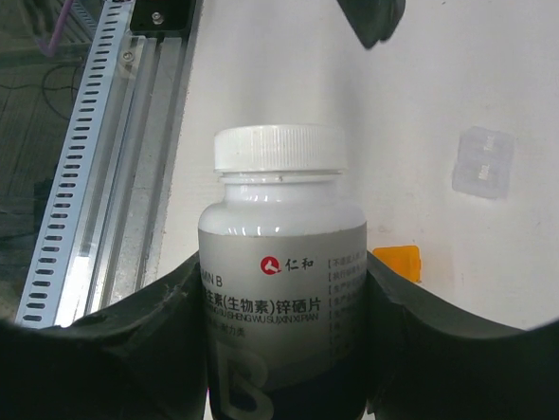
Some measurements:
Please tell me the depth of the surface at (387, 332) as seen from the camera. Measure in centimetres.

approximately 9.1 cm

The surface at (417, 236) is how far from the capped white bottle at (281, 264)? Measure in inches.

approximately 10.2 in

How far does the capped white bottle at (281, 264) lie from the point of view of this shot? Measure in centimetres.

approximately 9.1 cm

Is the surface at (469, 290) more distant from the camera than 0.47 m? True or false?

false

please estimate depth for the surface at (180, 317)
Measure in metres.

approximately 0.090 m

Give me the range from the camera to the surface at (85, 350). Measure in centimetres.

approximately 4.9 cm

